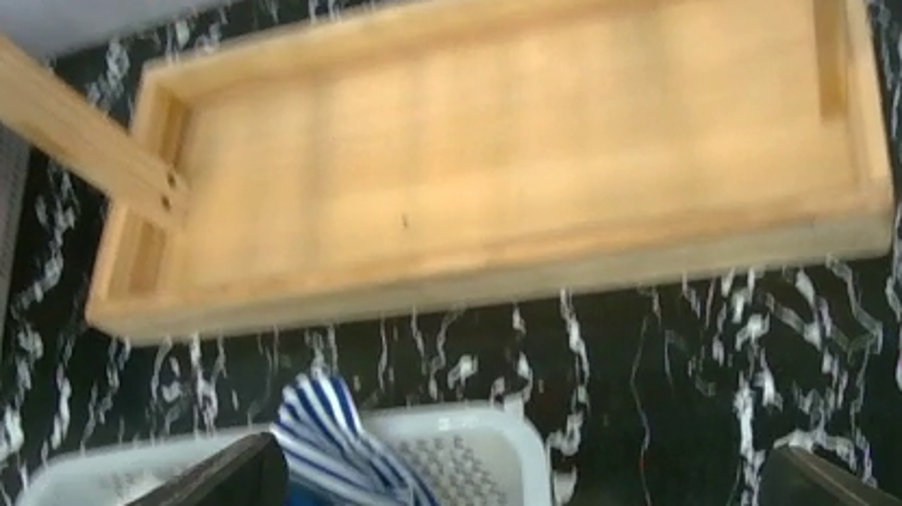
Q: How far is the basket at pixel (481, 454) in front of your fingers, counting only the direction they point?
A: about 0.175 metres
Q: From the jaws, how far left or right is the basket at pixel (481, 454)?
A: left by 0.022 metres
